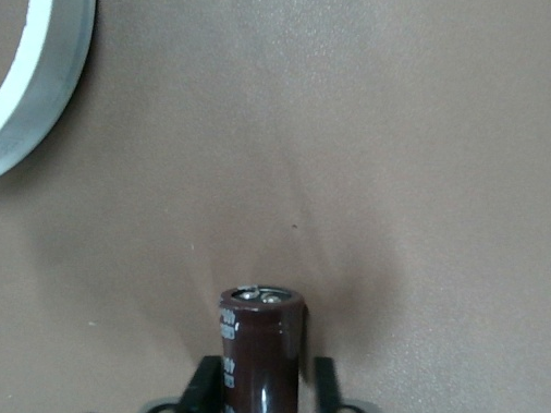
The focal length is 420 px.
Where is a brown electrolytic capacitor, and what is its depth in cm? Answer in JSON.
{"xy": [261, 317], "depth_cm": 13.2}
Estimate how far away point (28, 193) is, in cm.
16.3
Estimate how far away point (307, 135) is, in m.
0.154
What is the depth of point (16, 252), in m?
0.166
